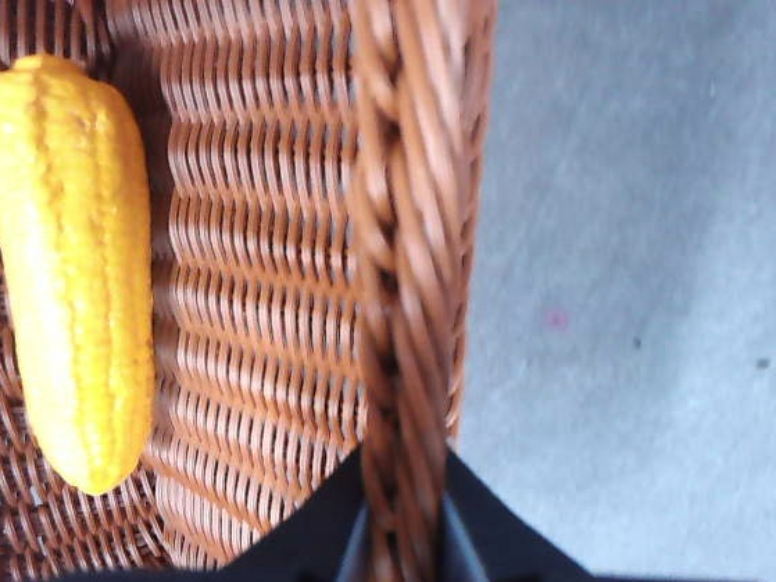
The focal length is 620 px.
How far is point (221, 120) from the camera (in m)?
0.19
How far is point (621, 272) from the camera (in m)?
0.29
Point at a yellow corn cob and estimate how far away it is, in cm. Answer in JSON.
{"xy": [57, 142], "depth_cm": 18.1}
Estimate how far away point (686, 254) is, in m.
0.28
